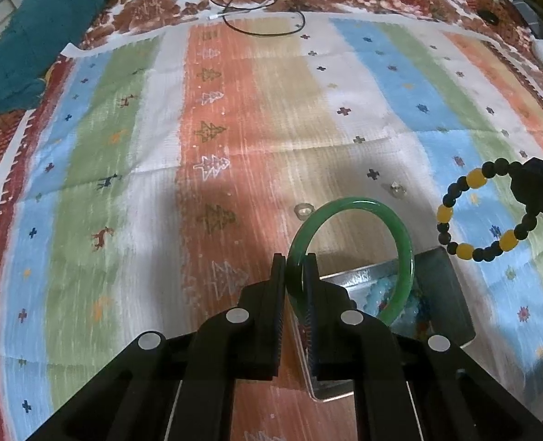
Point (113, 162) lies at roughly 327 mm from the camera.
Straight-line distance, point (150, 215) to point (137, 398): 265 mm.
The estimated depth of point (137, 398) from the camera is 50 mm.
The segment joining point (219, 211) and point (113, 162) has a length of 172 mm.
Point (481, 70) and point (488, 241) are 489 mm apart.
From the viewpoint of this photo, point (150, 215) is 291 mm away.
With point (488, 241) set to zero depth, point (481, 70) sits at 192 mm.
